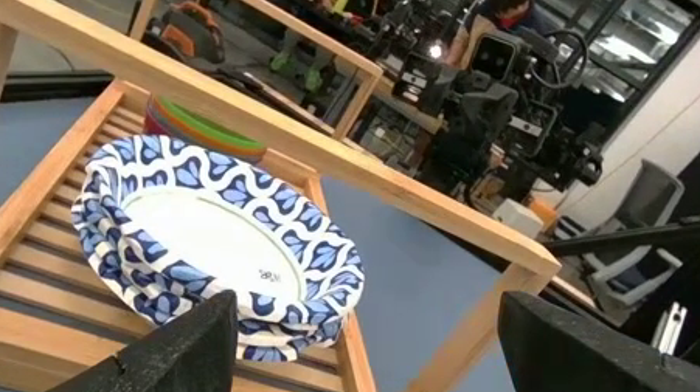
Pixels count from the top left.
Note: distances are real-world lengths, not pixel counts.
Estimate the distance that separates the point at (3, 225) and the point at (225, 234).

13.3 cm

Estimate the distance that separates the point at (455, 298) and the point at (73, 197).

42.1 cm

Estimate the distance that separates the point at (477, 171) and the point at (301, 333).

50.6 cm

